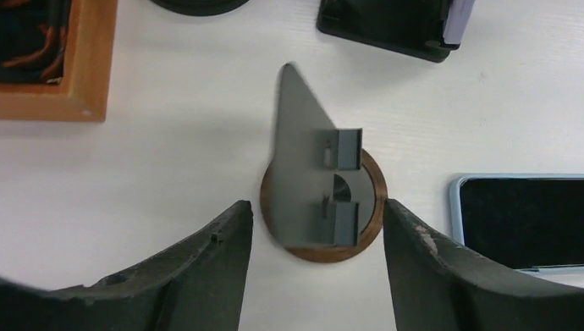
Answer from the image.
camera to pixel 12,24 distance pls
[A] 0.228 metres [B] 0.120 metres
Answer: A
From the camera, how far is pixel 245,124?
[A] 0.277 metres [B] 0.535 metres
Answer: A
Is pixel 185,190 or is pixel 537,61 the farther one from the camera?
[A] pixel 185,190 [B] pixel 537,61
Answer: B
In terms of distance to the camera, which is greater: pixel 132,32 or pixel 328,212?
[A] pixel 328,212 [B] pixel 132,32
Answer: B
